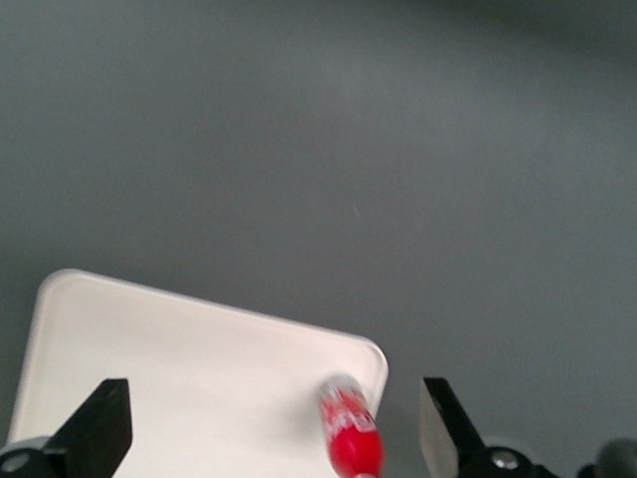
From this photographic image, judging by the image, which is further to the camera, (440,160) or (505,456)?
(440,160)

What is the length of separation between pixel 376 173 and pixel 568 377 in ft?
1.106

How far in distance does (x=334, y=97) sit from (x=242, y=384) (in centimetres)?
32.4

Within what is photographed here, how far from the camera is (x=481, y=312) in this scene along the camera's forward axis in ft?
1.864

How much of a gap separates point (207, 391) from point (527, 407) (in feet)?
1.222

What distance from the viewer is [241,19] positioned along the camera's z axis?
0.483 metres

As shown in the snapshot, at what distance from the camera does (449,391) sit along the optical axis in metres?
0.128

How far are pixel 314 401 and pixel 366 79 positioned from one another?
14.00 inches

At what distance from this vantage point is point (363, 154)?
52.2 cm

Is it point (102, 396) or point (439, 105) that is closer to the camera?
point (102, 396)

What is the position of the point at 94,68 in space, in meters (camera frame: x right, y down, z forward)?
(-0.224, -0.170, 0.474)

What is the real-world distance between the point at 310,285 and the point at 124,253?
19.8 centimetres

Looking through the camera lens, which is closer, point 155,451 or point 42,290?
point 42,290

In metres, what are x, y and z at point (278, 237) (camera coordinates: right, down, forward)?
(-0.043, -0.002, 0.525)

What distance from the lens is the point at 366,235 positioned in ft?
1.761

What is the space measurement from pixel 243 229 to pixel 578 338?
409 millimetres

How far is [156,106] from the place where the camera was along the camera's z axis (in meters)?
0.487

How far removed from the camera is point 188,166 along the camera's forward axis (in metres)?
0.501

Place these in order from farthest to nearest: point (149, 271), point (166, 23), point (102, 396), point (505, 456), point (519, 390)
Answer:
point (519, 390) → point (149, 271) → point (166, 23) → point (102, 396) → point (505, 456)

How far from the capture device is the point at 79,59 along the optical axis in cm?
47.1

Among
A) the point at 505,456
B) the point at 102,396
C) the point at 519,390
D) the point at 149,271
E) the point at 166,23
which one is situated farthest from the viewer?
the point at 519,390

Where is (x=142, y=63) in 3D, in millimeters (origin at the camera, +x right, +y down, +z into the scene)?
(-176, -176, 479)

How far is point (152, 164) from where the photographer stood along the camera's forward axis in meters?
0.496
